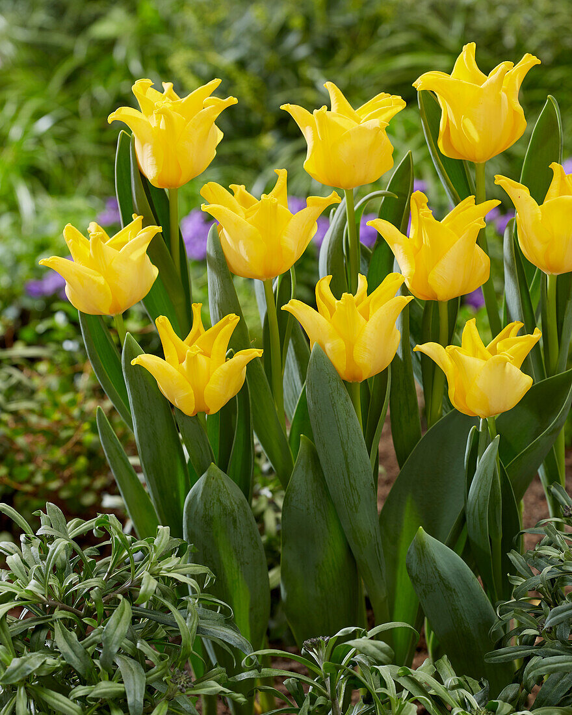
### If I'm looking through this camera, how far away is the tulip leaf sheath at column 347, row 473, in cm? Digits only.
64.0

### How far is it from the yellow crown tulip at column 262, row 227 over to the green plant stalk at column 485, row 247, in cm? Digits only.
17.3

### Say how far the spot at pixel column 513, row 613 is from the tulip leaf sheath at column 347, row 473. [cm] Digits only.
12.7

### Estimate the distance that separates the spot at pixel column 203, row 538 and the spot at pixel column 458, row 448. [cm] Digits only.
17.4

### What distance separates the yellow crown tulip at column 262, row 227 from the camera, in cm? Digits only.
61.9

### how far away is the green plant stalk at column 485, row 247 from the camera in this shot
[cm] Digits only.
70.6

